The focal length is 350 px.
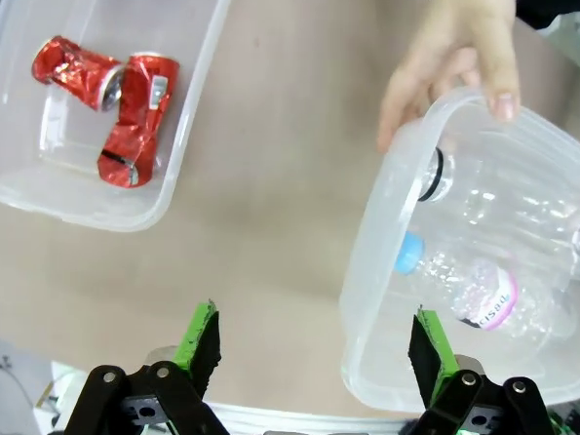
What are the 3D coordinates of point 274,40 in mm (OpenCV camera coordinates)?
(-16, -179, 328)

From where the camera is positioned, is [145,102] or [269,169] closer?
[145,102]

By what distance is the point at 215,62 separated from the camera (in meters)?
0.328

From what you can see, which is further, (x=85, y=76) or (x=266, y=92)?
(x=266, y=92)

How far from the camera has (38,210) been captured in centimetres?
24.1

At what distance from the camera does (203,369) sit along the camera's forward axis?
0.110 meters

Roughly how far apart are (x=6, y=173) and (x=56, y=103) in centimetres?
9.2

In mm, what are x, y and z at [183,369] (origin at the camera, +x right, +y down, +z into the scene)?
(-32, 45, 96)

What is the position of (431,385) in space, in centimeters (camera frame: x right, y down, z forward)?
(4.8, 5.7, 10.4)

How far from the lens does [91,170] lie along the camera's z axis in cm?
33.5

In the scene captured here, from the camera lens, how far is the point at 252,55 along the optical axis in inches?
12.98

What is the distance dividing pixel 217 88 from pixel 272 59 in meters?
0.062

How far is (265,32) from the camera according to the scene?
1.067 feet

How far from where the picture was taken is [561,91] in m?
0.373

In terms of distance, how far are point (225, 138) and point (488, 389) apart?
1.040 ft

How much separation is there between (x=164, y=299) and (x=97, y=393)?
313 mm

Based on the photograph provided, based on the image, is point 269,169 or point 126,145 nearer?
point 126,145

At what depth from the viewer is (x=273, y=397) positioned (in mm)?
423

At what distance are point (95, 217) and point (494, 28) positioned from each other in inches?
12.10

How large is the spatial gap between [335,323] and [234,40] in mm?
335

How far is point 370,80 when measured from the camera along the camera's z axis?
348mm
